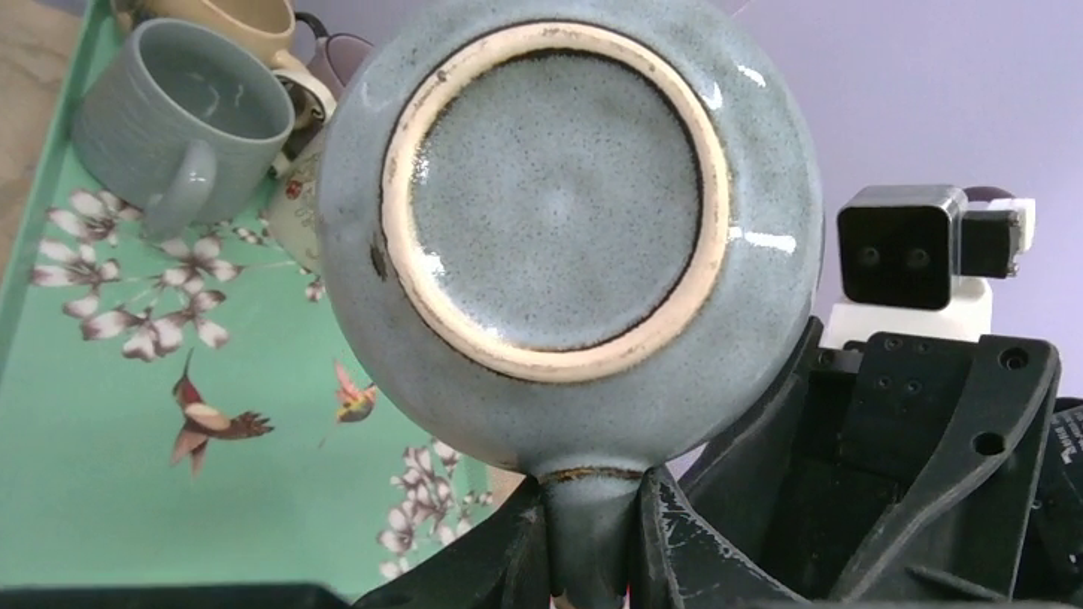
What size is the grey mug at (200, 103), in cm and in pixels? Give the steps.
Real span: about 12.3 cm
Edge pixels: (127, 200), (242, 48)
Span in pixels = sqrt((242 - 127)^2 + (200 - 48)^2) = 191 px
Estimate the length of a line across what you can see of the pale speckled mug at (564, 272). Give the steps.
Real span: about 8.3 cm
Edge pixels: (399, 407), (786, 93)
Span in pixels = sqrt((786 - 399)^2 + (407 - 93)^2) = 498 px
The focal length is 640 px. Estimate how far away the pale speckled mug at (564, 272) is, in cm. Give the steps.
Depth = focal length * real span / span in pixels = 640 * 8.3 / 498 = 10.7 cm
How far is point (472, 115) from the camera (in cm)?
9.5
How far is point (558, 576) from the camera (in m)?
0.116
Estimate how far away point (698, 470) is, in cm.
18.7
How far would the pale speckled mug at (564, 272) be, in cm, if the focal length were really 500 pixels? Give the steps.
Depth = focal length * real span / span in pixels = 500 * 8.3 / 498 = 8.3 cm
